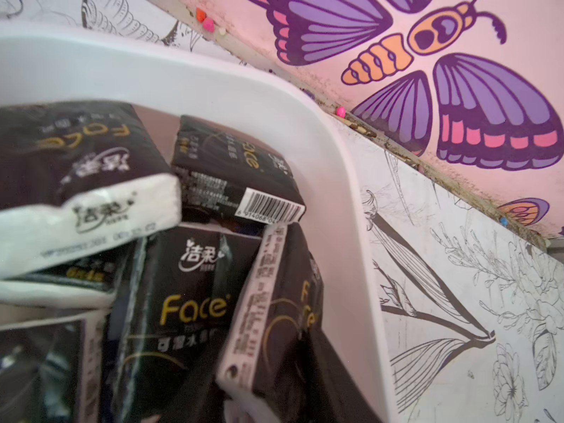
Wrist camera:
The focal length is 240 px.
Operator: Taking the barcode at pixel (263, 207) as the fixed target, in which direction, right or left, must the black packet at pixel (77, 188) travel within the frame?
Robot: Right
Operator: The black packet is staying where it is; to get the barcode there, must it go farther from the camera or closer to it?
Robot: Closer
